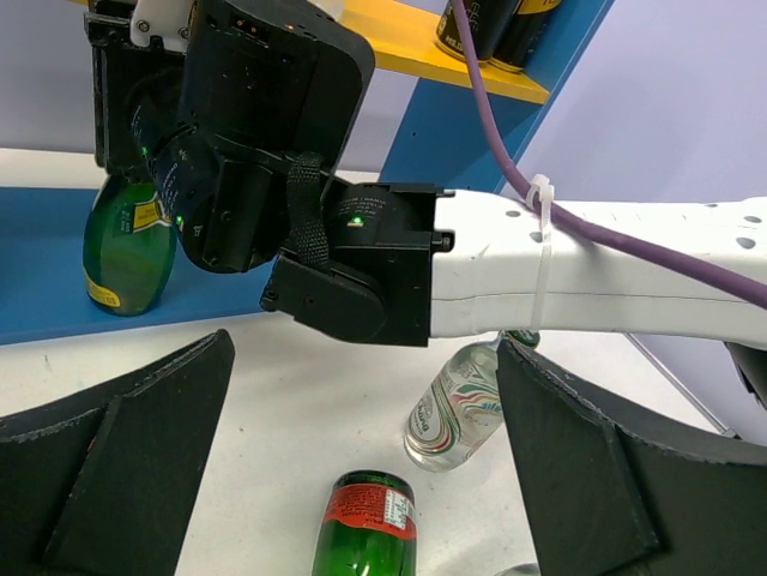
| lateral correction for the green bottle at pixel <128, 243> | left |
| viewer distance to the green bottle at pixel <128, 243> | 365 mm |
